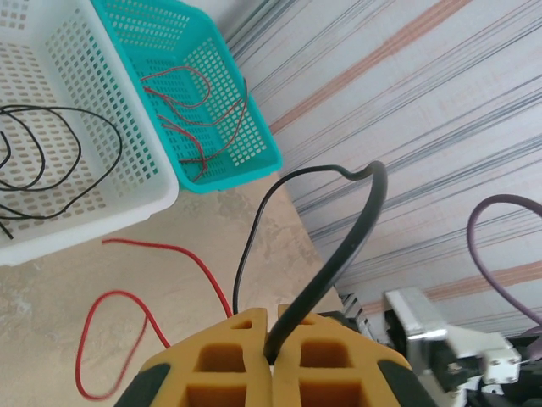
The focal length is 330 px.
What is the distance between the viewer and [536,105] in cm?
57.9

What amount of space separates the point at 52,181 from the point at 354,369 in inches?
17.84

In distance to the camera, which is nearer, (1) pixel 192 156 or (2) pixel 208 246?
(2) pixel 208 246

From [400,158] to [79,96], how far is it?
0.614 metres

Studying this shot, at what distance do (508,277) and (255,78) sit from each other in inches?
28.79

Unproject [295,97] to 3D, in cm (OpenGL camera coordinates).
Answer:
(6.8, 25.7, -81.5)

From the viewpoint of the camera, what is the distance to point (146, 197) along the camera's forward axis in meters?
0.430

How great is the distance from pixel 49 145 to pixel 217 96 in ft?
1.091

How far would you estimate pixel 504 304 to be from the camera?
0.675 meters

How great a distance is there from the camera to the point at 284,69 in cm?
81.3

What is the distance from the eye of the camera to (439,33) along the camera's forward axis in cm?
63.0

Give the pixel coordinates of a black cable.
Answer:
(342, 248)

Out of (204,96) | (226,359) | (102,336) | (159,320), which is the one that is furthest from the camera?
(204,96)

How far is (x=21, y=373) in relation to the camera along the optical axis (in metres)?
0.324

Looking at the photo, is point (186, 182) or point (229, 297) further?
point (229, 297)

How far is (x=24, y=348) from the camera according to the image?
33.2 cm

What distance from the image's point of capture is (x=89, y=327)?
0.382 m

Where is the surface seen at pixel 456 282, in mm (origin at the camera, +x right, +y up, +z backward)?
(411, -177, -715)
